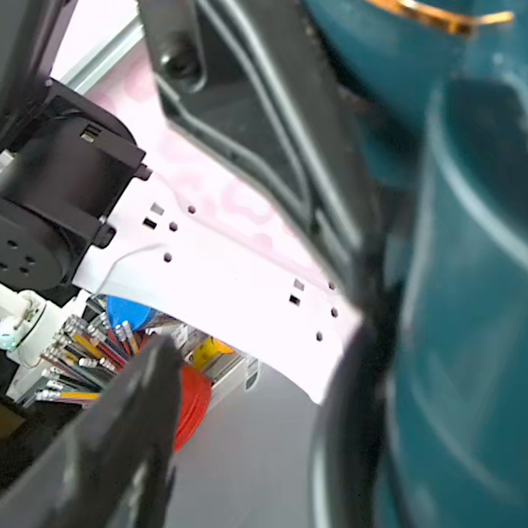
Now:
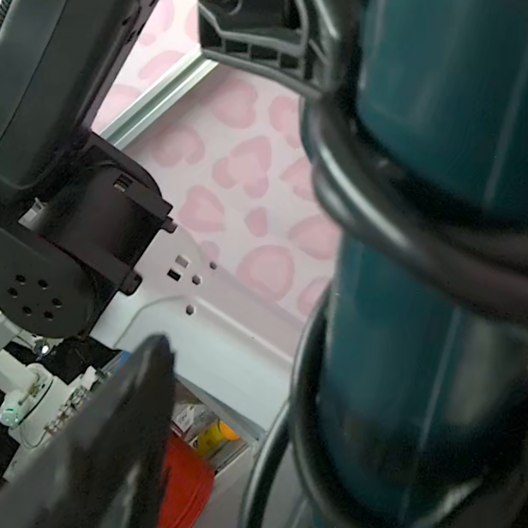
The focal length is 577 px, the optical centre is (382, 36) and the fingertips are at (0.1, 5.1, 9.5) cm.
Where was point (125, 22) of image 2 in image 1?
out of view
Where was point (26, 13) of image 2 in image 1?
out of view
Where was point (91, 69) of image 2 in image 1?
[29, 34]
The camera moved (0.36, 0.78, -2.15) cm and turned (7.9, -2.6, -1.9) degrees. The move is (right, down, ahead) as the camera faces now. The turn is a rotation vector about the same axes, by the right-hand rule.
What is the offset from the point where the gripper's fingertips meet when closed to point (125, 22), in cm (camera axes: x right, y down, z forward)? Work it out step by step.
In image 1: out of view, so can't triangulate
Depth by eye ≈ 29.2 cm
Right of the camera = (x - centre x) × depth / focal length = (125 - 382) × 29.2 / 577 = -13.0 cm
Down from the camera = (y - centre y) × depth / focal length = (22 - 36) × 29.2 / 577 = -0.7 cm
From the fingertips = (right, down, depth) - fingertips = (-13.0, -0.7, 29.2) - (0.1, 5.1, 9.5) = (-13.1, -5.8, 19.7) cm
Is that point where the fingertips would close? no
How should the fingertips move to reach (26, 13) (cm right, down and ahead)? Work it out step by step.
In image 1: out of view, so can't triangulate
Depth by eye ≈ 28.4 cm
Right of the camera = (x - centre x) × depth / focal length = (26 - 382) × 28.4 / 577 = -17.5 cm
Down from the camera = (y - centre y) × depth / focal length = (13 - 36) × 28.4 / 577 = -1.1 cm
From the fingertips = (right, down, depth) - fingertips = (-17.5, -1.1, 28.4) - (0.1, 5.1, 9.5) = (-17.6, -6.2, 18.9) cm
Is that point where the fingertips would close? no
